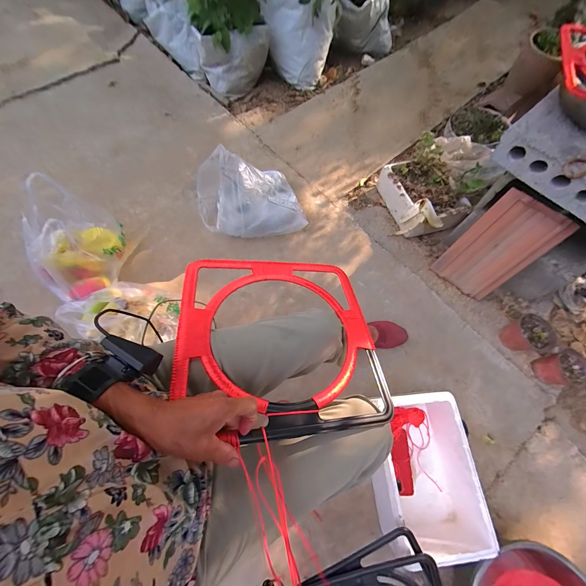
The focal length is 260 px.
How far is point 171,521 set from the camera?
0.27m

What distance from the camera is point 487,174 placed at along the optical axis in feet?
3.53

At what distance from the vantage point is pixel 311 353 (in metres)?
0.42

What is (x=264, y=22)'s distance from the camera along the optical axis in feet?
4.06

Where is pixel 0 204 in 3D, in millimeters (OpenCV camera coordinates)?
(-1119, -337, 983)

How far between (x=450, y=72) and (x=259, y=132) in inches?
45.53

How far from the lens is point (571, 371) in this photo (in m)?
0.82

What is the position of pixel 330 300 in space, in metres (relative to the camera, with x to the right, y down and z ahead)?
(0.073, 0.015, 0.509)

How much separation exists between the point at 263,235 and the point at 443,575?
1092 mm

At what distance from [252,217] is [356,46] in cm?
135.0

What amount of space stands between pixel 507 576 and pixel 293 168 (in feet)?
4.80

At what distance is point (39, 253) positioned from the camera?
65.9 centimetres

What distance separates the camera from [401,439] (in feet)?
2.41

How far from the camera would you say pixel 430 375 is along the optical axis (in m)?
0.82

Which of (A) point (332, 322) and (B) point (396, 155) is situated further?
(B) point (396, 155)

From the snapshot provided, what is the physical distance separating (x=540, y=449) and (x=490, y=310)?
1.443 feet

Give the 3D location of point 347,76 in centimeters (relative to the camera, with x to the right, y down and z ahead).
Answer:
(29.9, -118.5, 140.5)

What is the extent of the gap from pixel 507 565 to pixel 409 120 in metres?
1.65

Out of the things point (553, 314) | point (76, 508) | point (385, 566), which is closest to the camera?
point (76, 508)

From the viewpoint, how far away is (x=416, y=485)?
710 millimetres

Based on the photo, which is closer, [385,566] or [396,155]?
[385,566]

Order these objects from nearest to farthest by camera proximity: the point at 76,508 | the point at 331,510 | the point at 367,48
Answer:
the point at 76,508 → the point at 331,510 → the point at 367,48

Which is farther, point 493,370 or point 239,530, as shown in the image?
point 493,370
